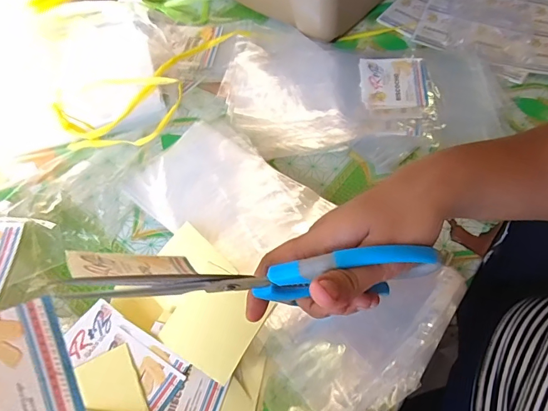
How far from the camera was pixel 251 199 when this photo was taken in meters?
0.382

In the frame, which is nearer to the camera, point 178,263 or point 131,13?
point 178,263

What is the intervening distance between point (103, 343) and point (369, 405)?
21.1 centimetres

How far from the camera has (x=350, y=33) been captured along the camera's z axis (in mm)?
533

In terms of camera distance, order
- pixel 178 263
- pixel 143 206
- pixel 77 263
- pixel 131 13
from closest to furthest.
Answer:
pixel 77 263 < pixel 178 263 < pixel 143 206 < pixel 131 13

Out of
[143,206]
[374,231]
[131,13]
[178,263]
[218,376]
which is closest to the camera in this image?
[374,231]

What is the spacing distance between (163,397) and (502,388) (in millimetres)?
271

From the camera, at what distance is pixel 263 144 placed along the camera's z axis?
445 mm

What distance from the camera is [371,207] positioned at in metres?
0.228

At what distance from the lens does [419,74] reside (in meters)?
0.446

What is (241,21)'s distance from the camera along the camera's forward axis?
541mm

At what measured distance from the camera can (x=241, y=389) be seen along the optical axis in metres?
0.330

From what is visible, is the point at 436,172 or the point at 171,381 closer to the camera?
the point at 436,172

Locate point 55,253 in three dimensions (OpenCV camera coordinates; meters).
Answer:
(-0.195, 0.044, 0.408)

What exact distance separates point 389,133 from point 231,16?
0.293 metres

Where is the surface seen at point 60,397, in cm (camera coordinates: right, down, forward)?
(-9.2, 8.5, 19.8)

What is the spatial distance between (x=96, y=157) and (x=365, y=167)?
0.930 feet

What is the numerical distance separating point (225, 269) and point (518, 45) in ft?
1.426

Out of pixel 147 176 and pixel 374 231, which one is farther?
pixel 147 176

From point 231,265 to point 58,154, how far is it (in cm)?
24.2

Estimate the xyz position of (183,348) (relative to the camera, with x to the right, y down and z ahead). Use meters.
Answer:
(-0.069, 0.113, 0.340)

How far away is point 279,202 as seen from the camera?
0.376 m

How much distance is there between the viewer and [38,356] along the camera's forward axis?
202 millimetres
